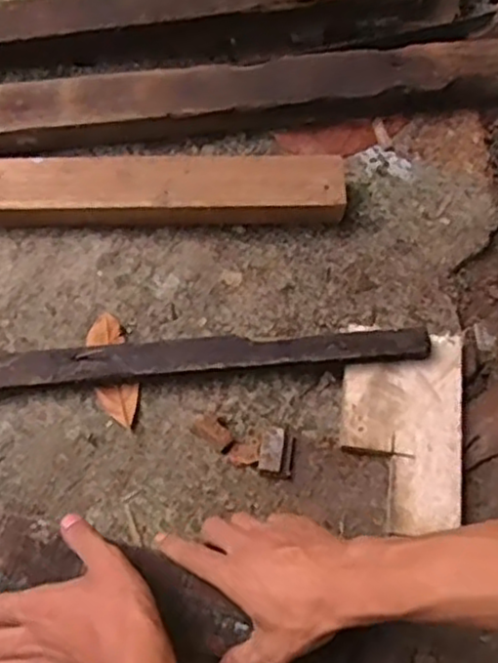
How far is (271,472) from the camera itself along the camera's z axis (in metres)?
0.616

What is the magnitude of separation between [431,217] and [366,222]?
0.209 ft

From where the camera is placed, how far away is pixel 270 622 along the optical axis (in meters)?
0.492

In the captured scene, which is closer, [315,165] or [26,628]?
[26,628]

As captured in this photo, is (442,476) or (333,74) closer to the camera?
(442,476)

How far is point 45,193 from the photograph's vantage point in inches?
26.18

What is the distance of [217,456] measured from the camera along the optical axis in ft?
2.056

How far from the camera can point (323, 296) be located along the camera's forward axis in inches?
26.86

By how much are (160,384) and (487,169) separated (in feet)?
1.320

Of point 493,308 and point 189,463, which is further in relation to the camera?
point 493,308

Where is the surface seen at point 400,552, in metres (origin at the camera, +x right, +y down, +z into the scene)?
(0.093, 0.135, 0.453)

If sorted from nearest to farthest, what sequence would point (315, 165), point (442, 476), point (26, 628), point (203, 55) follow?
point (26, 628)
point (442, 476)
point (315, 165)
point (203, 55)

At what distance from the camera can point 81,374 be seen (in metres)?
0.617

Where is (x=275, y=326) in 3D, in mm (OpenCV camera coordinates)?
(25, -5, 670)

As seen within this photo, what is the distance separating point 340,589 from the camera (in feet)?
1.536

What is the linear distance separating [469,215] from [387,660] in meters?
0.414

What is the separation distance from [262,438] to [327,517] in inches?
3.34

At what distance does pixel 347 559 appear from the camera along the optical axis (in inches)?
18.71

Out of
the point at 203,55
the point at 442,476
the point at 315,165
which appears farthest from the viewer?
the point at 203,55

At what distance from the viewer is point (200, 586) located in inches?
21.59

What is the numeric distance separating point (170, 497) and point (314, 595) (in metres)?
0.179

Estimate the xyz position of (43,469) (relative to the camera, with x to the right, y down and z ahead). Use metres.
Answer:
(-0.177, 0.118, 0.618)

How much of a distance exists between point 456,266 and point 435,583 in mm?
367
